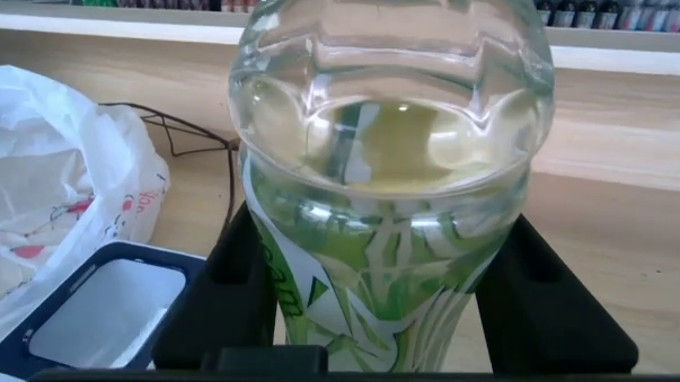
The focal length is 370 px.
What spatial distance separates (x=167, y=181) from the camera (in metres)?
0.417

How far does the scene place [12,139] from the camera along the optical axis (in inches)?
16.83

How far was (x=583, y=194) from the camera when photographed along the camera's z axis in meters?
0.423

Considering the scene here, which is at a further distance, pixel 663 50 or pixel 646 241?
pixel 646 241

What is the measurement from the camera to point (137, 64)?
58.1 centimetres

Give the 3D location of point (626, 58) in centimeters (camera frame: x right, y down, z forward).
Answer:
(24.9, -11.6, 31.2)

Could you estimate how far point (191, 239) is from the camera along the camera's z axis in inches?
14.49

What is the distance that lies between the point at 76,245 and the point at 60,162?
0.204 m

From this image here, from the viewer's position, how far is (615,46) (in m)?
0.325

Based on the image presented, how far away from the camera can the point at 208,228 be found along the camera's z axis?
1.260ft

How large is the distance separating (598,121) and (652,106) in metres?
0.050

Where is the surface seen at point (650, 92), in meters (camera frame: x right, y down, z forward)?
(0.331, -0.105, 0.384)

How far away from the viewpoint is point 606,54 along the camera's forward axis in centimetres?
31.6

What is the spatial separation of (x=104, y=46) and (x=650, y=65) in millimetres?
703

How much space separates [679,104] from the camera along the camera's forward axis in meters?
0.377

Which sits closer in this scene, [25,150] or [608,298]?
[608,298]

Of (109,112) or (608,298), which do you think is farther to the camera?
(109,112)

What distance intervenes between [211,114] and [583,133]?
20.42 inches

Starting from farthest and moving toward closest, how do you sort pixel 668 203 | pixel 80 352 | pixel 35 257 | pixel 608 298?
pixel 668 203 → pixel 35 257 → pixel 608 298 → pixel 80 352

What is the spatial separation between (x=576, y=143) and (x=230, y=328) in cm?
48.3

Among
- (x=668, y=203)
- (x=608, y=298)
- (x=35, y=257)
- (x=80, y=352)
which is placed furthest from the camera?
(x=668, y=203)

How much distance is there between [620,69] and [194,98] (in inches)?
21.48

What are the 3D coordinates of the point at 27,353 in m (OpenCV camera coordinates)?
(-0.164, 0.085, 0.196)
